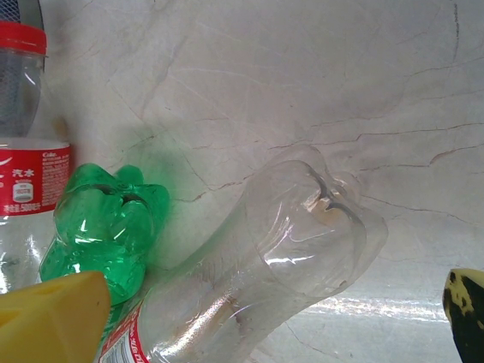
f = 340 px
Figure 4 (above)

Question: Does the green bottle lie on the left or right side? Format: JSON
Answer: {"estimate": "left"}

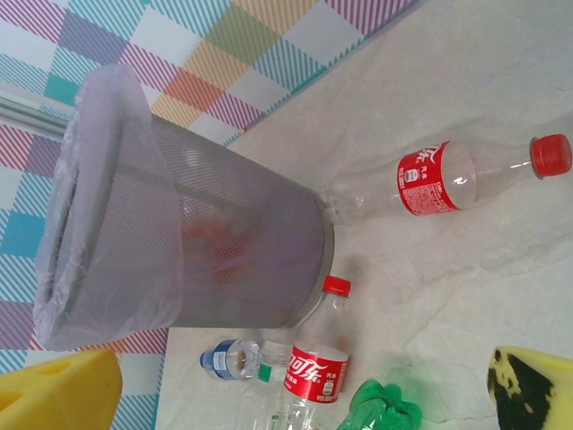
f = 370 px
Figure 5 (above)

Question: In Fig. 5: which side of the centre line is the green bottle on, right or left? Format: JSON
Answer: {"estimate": "right"}

